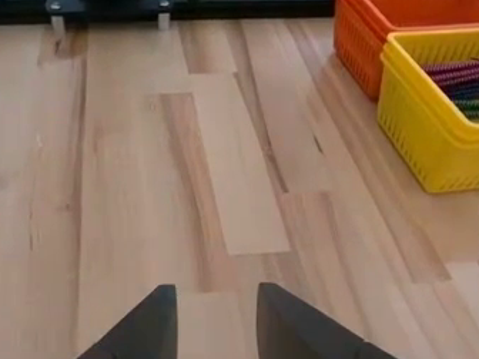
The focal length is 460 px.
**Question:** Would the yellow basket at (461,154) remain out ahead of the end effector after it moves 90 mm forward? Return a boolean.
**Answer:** true

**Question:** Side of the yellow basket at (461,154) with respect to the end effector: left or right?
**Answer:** right

